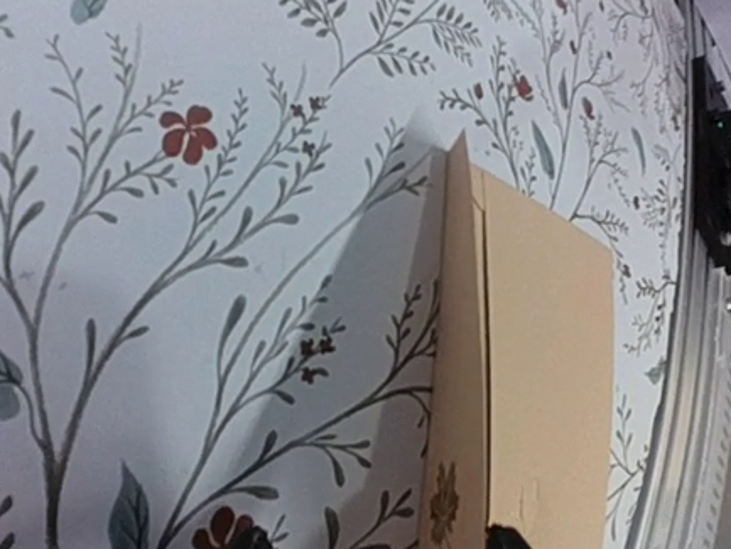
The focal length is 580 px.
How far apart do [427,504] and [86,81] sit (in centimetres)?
13.1

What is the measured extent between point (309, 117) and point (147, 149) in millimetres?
45

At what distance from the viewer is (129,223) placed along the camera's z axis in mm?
108

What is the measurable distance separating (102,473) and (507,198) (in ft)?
0.442

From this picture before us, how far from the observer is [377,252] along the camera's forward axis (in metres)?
0.150

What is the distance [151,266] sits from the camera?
0.110m

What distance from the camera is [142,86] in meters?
0.113

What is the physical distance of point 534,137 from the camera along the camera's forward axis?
21.1 cm

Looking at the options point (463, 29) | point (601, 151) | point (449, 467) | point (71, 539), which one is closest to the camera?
point (71, 539)

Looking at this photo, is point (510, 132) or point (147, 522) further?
point (510, 132)

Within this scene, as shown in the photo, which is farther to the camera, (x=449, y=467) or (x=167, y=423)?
(x=449, y=467)

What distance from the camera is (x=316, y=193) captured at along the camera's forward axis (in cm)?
13.9

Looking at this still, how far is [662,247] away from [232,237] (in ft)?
0.826

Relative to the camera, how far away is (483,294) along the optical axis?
0.512 ft

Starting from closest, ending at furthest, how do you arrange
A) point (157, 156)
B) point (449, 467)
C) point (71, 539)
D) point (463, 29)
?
1. point (71, 539)
2. point (157, 156)
3. point (449, 467)
4. point (463, 29)

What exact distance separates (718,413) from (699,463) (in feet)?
0.162

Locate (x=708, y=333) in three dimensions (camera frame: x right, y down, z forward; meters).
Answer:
(0.220, 0.039, 0.325)

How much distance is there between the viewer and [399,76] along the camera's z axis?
0.165m

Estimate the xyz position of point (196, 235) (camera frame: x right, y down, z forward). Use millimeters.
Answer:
(-35, -8, 117)

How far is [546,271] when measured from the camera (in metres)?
0.182

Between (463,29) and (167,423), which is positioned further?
(463,29)

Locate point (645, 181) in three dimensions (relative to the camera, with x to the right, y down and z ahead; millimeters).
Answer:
(152, -50, 284)

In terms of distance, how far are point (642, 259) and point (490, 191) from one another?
0.458ft
